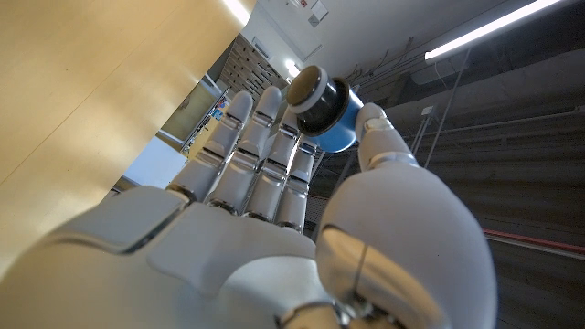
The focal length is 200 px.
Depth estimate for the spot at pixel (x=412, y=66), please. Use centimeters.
341.3 centimeters
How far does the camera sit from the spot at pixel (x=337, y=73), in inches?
175.7 inches
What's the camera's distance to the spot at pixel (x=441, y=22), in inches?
120.6 inches
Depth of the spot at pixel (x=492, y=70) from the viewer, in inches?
119.5 inches
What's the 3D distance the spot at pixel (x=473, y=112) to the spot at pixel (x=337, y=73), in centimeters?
269.7 centimeters
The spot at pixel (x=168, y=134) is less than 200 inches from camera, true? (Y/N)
Y
